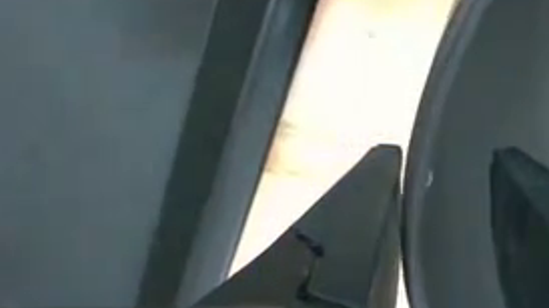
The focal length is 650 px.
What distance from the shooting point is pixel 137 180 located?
0.173m

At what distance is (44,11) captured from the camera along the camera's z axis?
15.5cm

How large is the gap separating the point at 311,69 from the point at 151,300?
7.8 cm

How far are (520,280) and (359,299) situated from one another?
38mm

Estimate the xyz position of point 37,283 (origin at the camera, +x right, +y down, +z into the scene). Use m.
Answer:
(-0.061, 0.033, 0.190)

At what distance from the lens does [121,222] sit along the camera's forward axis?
179 millimetres

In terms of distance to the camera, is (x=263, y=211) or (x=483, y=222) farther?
(x=263, y=211)

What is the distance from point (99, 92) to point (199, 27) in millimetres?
30

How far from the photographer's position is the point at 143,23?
0.499 ft

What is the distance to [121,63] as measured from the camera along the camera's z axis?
158mm

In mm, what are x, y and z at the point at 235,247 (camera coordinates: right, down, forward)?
(-9, 23, 176)

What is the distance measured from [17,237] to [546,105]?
0.138 metres

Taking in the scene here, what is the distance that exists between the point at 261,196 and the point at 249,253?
0.018 meters

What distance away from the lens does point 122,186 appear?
0.571 ft

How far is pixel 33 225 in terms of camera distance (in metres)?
0.184

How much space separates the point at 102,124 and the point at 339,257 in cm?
10.9

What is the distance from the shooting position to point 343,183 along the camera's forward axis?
0.090 metres

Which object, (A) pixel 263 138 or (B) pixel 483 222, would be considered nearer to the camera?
(B) pixel 483 222

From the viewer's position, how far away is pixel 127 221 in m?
0.179

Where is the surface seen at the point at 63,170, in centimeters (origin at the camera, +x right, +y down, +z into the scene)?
(-5.1, 0.3, 17.5)
